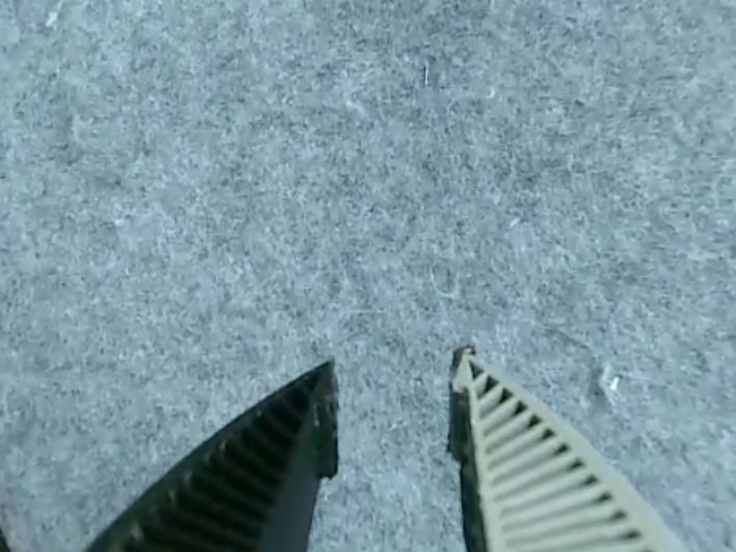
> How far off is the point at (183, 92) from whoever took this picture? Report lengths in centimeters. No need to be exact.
Roughly 20 centimeters.
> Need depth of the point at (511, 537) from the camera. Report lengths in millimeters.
Somewhere near 84 millimeters.
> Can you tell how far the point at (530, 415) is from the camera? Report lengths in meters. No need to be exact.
0.11 meters from the camera.
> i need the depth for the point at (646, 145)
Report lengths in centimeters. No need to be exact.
About 18 centimeters from the camera.
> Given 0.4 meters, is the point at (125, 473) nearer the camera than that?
Yep
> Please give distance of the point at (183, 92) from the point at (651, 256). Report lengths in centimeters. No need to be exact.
Just about 13 centimeters.
